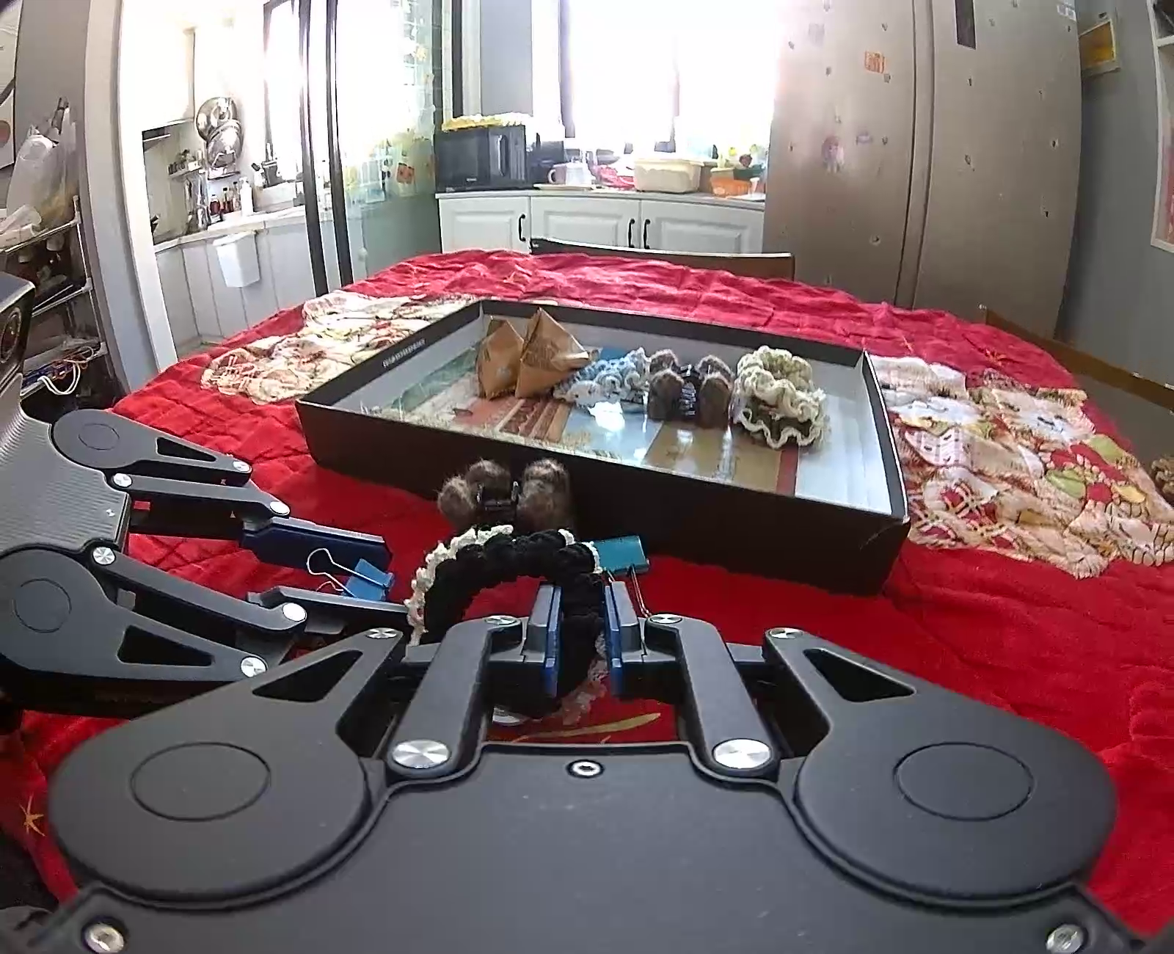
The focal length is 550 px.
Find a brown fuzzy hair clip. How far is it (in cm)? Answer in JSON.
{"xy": [483, 498], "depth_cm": 21.8}
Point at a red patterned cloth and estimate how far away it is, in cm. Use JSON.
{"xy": [947, 610], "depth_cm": 19.3}
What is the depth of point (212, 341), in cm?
301.8
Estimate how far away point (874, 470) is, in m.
0.26
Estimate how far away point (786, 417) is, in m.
0.30
